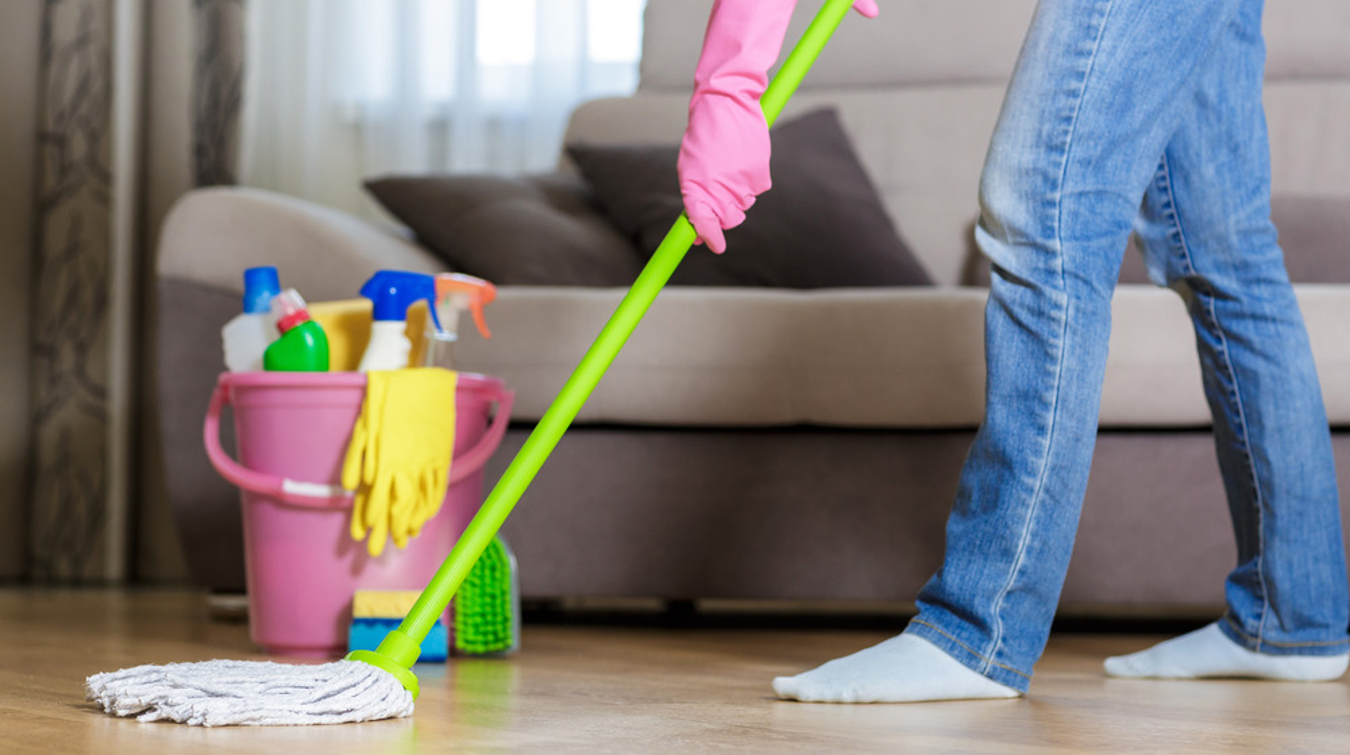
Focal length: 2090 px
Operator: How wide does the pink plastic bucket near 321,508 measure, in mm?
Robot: 292 millimetres
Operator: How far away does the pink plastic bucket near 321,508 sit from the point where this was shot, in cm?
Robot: 221.8 centimetres
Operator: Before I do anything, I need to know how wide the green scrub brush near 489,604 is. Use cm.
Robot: 6.9 centimetres
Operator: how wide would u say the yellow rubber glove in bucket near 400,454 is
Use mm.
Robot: 104 millimetres
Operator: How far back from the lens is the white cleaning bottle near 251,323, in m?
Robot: 2.325 metres
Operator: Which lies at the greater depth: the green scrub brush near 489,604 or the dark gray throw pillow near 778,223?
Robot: The dark gray throw pillow
